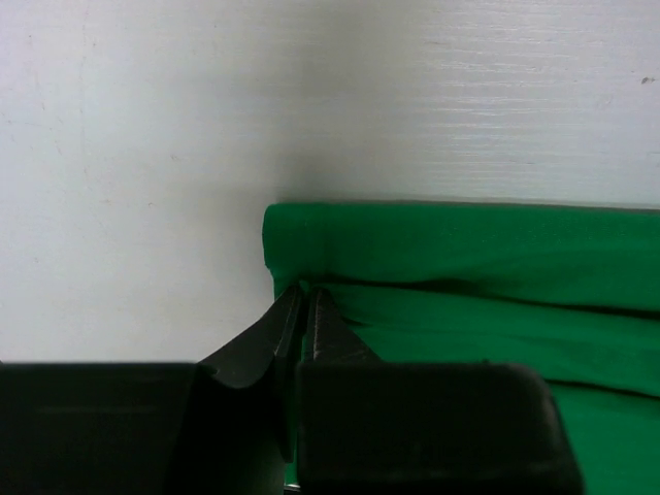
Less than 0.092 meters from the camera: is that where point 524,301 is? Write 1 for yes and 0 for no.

0

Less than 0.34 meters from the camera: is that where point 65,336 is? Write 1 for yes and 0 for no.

1

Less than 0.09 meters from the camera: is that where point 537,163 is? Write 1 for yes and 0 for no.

0

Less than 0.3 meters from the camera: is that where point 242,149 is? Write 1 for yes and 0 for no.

1

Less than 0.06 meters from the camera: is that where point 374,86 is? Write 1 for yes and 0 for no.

0

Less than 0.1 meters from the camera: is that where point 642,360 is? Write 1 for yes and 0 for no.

0

